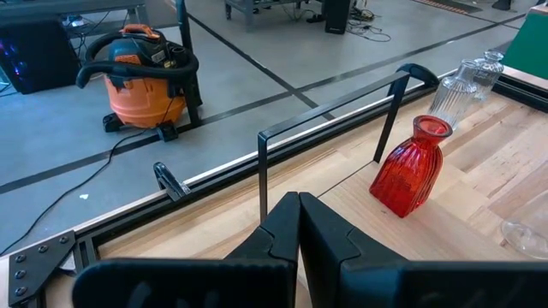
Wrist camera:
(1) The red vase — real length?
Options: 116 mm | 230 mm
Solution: 116 mm
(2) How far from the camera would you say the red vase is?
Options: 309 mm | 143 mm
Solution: 309 mm
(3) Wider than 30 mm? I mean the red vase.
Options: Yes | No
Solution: Yes
